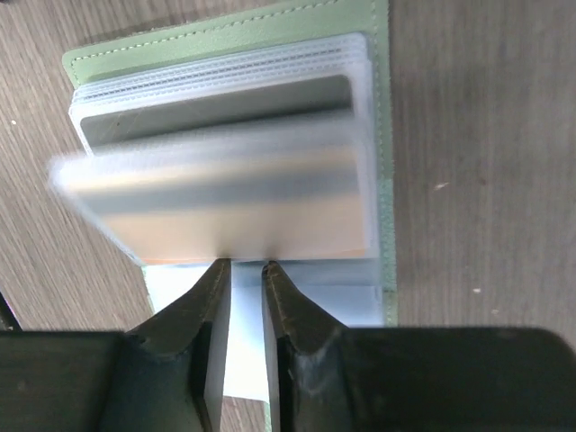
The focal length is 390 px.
Q: What depth does the camera see pixel <355, 216> at (centimeters)? Reply in plain English.
A: That's 11.9 centimeters.
Q: How far back from the lens is pixel <358, 223> (centimeters)? Reply in plain English.
A: It's 12.1 centimeters away.
Q: I'd like the distance from the camera to the tan card at pixel <253, 229>. I need it in centimeters. Reply in plain English.
A: The camera is 12.7 centimeters from the tan card at pixel <253, 229>.
Q: Is pixel <258, 37> less than 20 centimeters from the camera?
A: yes
